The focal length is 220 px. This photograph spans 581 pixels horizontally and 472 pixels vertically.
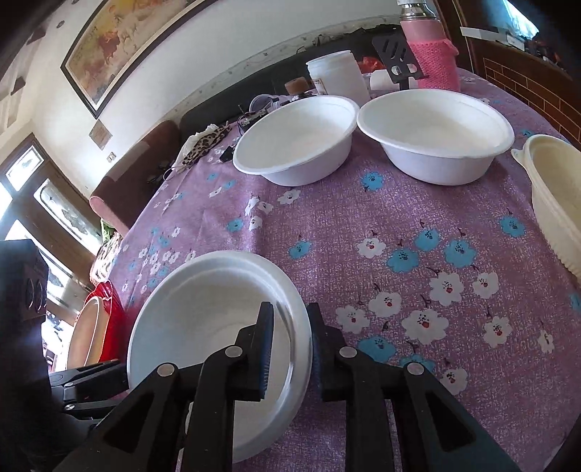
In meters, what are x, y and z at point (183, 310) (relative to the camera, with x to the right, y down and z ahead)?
(-0.080, 0.046, 0.156)

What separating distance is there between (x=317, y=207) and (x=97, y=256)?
2959mm

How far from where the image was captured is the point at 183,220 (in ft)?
1.073

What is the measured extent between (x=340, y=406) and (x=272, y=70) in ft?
5.191

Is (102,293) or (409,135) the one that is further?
(102,293)

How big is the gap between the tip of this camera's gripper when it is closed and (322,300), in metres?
0.032

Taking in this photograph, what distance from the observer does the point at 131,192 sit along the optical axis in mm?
1152

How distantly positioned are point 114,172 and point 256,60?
4.022 ft

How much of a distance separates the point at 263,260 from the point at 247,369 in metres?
0.071

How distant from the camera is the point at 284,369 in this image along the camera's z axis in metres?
0.118

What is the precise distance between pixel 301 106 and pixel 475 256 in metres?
0.264

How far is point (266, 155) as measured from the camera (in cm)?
25.9

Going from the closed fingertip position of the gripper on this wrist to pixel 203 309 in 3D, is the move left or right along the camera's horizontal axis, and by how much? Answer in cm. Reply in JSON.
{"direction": "left", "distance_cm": 6.5}

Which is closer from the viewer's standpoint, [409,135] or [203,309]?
[203,309]

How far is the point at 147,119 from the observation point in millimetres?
1495

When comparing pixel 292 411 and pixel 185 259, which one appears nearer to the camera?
pixel 292 411

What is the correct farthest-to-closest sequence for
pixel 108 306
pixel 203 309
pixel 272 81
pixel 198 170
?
pixel 272 81 → pixel 198 170 → pixel 108 306 → pixel 203 309

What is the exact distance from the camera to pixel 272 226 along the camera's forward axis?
222 mm

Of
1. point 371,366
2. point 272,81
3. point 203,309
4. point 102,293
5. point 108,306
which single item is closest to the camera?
point 371,366

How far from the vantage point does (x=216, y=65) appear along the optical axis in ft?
3.826

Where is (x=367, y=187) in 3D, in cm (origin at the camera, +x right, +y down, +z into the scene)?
(7.5, -5.9, 19.4)

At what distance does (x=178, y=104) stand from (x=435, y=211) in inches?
79.85

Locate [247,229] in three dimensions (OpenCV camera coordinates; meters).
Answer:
(-0.040, -0.022, 0.227)

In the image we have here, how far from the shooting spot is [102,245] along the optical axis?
2.116 m

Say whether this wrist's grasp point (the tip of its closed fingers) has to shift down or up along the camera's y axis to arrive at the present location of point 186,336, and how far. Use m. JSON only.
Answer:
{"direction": "down", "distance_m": 0.031}

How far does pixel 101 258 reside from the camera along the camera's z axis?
1.836 m

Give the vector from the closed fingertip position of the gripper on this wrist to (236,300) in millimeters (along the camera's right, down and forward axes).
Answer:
(-37, -1, 25)
